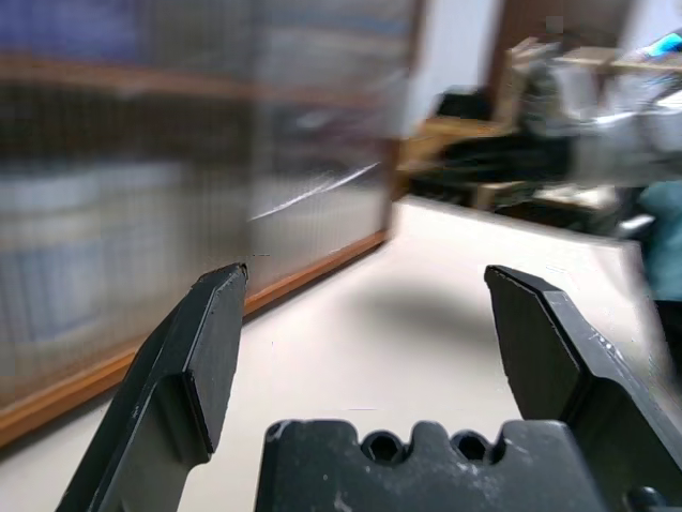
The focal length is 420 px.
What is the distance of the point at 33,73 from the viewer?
0.563ft

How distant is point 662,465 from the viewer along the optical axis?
0.060 m

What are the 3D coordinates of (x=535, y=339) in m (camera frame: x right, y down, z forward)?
(0.039, 0.017, 0.084)

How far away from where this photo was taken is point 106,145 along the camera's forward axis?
204mm

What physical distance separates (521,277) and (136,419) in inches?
3.15

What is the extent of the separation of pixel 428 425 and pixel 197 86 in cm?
23.4

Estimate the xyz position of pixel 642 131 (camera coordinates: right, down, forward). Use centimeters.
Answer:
(22.9, -9.5, 31.7)

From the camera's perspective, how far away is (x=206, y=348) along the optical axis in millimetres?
75

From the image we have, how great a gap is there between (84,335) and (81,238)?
5.3 centimetres

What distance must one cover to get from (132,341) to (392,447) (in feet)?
0.734

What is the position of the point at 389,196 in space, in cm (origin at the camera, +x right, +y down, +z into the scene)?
(5.5, -6.8, 48.4)

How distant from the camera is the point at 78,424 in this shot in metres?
0.206

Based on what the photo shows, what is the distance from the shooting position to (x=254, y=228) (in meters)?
0.310

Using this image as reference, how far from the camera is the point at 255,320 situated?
318 millimetres

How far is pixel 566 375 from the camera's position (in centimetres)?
7.3

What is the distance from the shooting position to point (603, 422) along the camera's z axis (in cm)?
6.9

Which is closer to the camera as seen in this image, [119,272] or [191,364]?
[191,364]

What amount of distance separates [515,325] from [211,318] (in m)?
0.064

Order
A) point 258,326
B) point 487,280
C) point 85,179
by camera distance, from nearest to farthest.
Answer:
1. point 487,280
2. point 85,179
3. point 258,326

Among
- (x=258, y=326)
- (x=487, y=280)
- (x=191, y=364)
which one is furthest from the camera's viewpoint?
(x=258, y=326)

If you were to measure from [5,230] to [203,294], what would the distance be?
0.148m

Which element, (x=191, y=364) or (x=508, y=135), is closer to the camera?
(x=191, y=364)

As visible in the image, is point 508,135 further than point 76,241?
Yes
